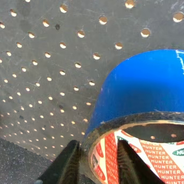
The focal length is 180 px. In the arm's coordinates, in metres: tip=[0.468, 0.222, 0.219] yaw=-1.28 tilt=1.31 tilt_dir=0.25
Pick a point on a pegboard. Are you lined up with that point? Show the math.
Pegboard: pixel (35, 50)
Spot straight below the gripper: (99, 141)
Offset right in the picture: about -0.059 m
Offset up in the picture: about 0.079 m
Picture right, in the arm's axes = (cos(yaw), sin(yaw)) = (cos(-1.28), sin(-1.28)) = (0.287, -0.958)
Picture up, in the arm's axes = (-sin(yaw), cos(yaw)) = (0.958, 0.287)
Move = offset right * picture right + offset up * picture up = -0.059 * (0.287, -0.958) + 0.079 * (0.958, 0.287) = (0.059, 0.079) m
Goal = tip + move = (0.468, 0.222) + (0.059, 0.079) = (0.527, 0.301) m
Distance to move = sqrt(0.059^2 + 0.079^2) = 0.099 m
Lined up (within 0.02 m)? 0.099 >= 0.02, so no
